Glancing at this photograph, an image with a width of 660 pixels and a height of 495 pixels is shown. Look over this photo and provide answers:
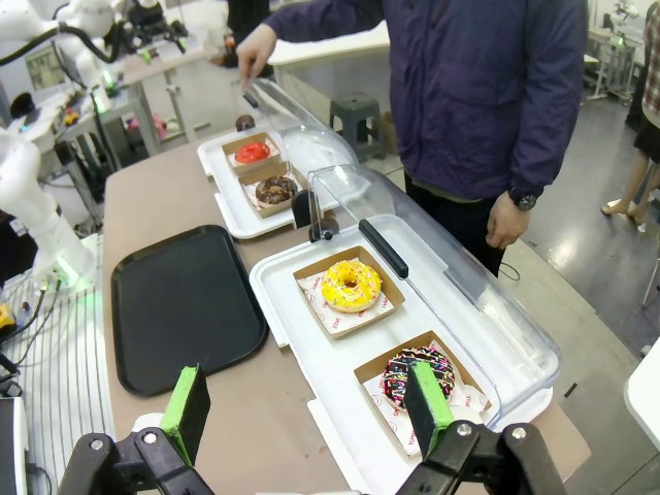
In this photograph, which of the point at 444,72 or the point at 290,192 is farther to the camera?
the point at 290,192

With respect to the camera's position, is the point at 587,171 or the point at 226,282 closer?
the point at 226,282

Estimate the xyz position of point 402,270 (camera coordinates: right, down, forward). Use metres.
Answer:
(0.074, 0.016, 0.378)

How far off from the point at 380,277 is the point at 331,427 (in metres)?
0.251

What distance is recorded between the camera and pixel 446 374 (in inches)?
17.73

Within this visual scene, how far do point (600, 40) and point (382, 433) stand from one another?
4.473 meters

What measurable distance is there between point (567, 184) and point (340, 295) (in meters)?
2.251

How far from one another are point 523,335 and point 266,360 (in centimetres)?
38.1

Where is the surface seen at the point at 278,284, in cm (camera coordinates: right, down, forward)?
(-8.8, 5.0, 62.9)

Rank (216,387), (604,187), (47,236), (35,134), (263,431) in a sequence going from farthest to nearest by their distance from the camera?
1. (604,187)
2. (35,134)
3. (47,236)
4. (216,387)
5. (263,431)

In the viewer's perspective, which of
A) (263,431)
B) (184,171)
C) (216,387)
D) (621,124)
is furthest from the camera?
(621,124)

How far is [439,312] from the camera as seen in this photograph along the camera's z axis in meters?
0.556

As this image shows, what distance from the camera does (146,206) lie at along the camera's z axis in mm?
855

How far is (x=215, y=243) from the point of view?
0.730 m

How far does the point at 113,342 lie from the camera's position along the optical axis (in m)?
0.568

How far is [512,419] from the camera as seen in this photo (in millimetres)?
407

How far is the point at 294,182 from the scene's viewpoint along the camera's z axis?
80.7 centimetres

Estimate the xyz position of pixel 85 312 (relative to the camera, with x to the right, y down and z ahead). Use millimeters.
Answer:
(-597, 141, 765)

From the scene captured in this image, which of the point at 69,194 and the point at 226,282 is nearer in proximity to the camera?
the point at 226,282

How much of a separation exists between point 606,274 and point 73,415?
86.42 inches

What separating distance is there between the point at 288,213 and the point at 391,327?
317mm

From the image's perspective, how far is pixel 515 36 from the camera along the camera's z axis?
1.459 ft

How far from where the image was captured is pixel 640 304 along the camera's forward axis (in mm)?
1404
